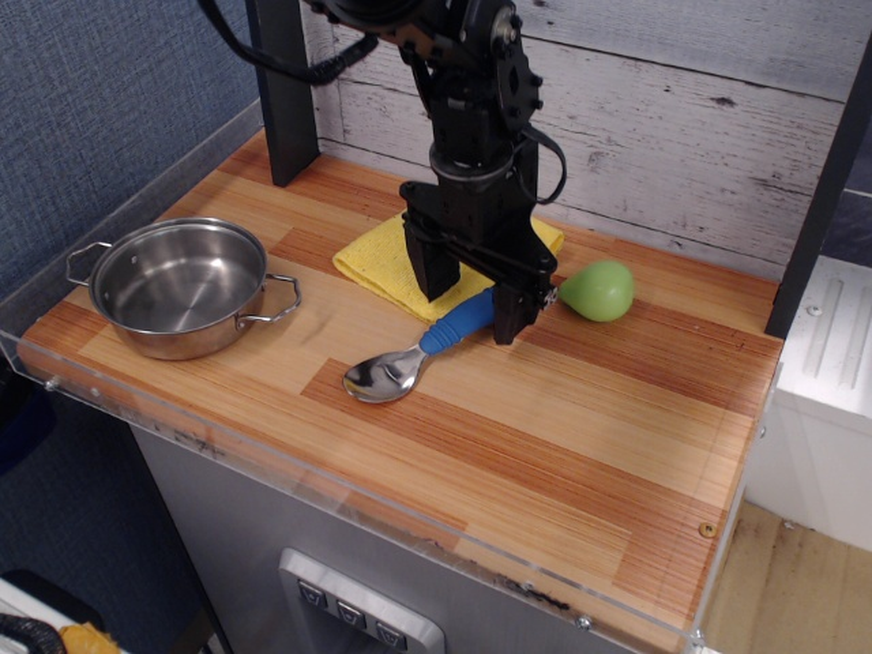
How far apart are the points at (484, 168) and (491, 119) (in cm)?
2.4
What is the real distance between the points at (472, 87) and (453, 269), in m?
0.14
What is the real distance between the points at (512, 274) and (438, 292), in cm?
7.4
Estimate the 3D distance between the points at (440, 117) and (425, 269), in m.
0.11
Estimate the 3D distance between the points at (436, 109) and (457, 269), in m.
0.13
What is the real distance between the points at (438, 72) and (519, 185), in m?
0.07
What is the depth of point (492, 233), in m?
0.41
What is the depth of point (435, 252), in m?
0.46
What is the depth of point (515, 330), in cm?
43.5
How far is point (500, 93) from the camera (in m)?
0.35
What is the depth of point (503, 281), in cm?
42.0
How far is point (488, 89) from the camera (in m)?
0.36
